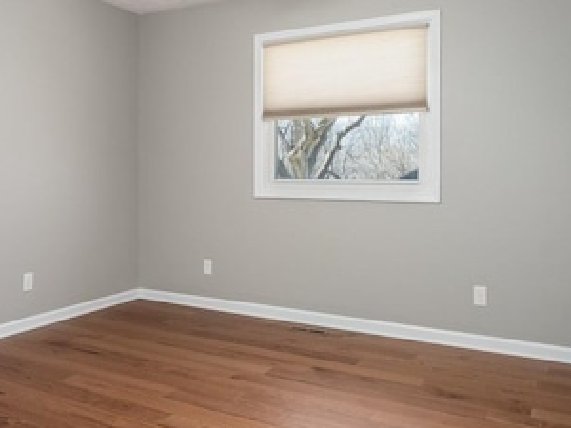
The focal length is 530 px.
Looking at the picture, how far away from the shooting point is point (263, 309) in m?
4.10

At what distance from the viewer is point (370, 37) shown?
12.0 feet

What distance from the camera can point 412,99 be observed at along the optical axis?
3.55 m

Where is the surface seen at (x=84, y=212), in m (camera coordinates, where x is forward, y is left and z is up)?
(4.06, 1.59, 0.02)

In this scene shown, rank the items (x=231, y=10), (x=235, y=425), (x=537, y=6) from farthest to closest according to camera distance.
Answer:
(x=231, y=10) > (x=537, y=6) > (x=235, y=425)

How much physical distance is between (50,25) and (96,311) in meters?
2.20

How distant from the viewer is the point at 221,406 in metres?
2.55

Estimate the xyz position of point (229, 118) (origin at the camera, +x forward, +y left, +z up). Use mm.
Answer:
(4152, 463, 769)

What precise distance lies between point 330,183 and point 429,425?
1.87 meters

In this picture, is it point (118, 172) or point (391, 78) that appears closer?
point (391, 78)

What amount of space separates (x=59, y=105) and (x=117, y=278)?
59.4 inches

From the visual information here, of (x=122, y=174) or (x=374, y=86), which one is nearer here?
(x=374, y=86)

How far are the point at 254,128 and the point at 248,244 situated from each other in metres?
0.91

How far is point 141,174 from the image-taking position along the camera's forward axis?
4546mm

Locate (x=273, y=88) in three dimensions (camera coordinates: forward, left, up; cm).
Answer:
(400, 11, 97)

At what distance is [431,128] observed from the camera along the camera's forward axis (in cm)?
351

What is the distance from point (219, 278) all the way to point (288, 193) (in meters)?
0.92

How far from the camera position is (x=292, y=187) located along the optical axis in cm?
401

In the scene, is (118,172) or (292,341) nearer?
(292,341)

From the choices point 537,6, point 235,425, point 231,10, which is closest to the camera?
point 235,425

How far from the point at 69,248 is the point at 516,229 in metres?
3.11

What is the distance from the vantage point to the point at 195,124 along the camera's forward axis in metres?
4.29

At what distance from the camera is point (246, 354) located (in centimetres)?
326
